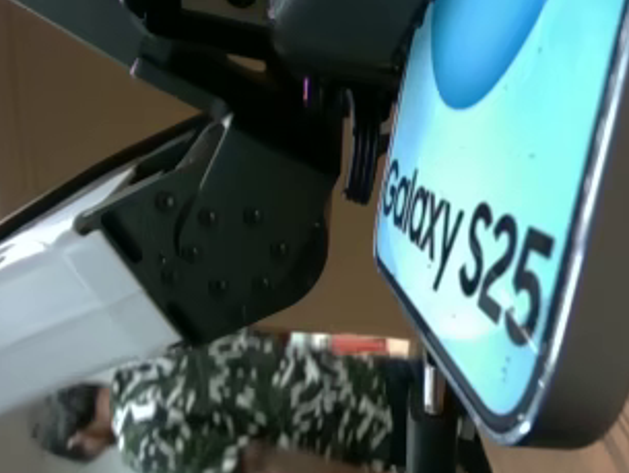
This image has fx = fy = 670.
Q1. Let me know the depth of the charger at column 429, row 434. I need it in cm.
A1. 8.7

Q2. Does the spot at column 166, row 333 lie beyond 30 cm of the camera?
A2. no

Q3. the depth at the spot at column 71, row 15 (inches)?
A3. 8.2

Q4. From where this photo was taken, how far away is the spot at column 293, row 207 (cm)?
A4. 21.0

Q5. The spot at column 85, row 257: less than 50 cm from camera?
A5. yes

